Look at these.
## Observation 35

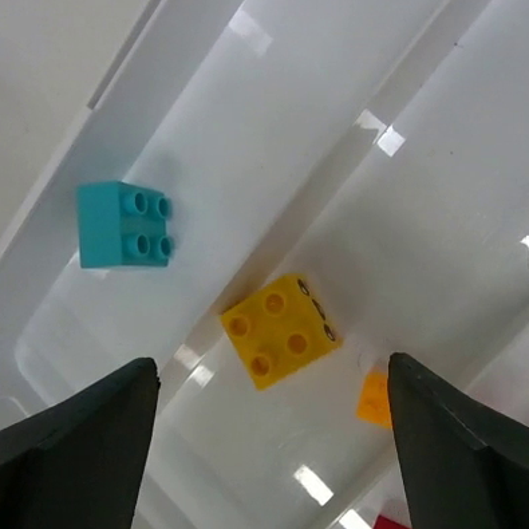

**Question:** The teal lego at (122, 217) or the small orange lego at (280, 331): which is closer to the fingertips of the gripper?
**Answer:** the small orange lego

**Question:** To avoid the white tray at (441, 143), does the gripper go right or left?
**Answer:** left

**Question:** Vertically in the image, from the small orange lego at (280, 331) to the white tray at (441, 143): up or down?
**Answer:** up

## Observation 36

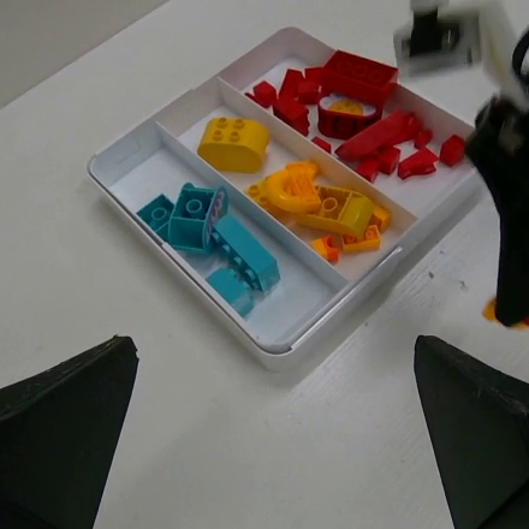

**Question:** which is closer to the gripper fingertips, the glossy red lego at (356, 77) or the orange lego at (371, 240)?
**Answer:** the orange lego

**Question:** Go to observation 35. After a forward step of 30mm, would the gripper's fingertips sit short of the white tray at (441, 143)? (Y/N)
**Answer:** Y

